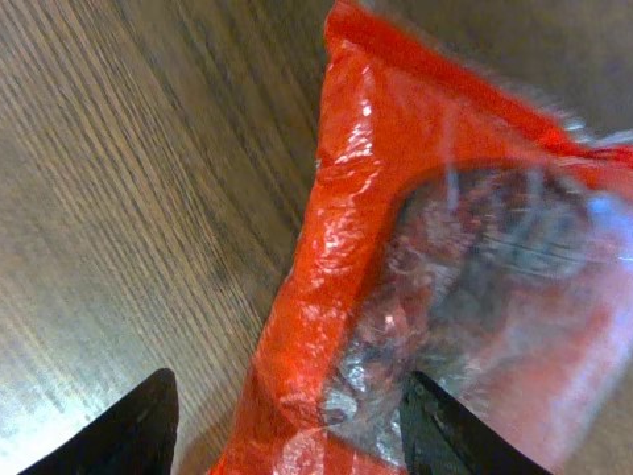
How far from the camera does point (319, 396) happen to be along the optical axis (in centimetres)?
9.4

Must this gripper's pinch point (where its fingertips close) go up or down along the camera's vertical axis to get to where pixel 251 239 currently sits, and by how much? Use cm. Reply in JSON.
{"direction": "up", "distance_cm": 3.4}

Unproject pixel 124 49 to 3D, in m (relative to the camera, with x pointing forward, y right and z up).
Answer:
(0.101, -0.047, 0.046)

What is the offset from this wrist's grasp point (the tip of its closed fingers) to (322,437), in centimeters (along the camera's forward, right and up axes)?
(0.3, 0.8, -1.1)

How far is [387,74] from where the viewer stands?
0.269 feet

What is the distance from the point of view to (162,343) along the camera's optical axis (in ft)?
0.40

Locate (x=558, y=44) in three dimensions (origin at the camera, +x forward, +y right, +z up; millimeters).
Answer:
(129, 70, 56)

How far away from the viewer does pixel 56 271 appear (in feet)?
0.36

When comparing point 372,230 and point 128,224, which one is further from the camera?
point 128,224

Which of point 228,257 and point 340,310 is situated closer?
point 340,310

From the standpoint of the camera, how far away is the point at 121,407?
2.81 inches

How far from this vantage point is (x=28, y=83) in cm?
9.8

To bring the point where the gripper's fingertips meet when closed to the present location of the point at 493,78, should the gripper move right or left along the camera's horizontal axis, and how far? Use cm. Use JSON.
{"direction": "right", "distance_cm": 5.8}

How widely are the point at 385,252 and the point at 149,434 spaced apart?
0.186ft

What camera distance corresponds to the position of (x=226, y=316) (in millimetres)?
123

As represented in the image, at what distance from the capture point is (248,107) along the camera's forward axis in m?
0.11

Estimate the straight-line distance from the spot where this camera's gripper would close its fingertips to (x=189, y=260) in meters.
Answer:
0.05

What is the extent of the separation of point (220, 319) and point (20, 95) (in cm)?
7.7

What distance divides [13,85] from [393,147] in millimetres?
91

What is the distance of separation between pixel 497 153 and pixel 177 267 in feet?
0.28

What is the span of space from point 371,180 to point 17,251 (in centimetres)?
9.2

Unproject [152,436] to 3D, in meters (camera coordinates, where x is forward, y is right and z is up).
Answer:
(0.077, -0.030, -0.037)

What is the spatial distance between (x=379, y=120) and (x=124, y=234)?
7.3 cm

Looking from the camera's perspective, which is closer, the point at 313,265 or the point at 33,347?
the point at 313,265

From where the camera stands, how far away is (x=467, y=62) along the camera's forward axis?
0.405 feet
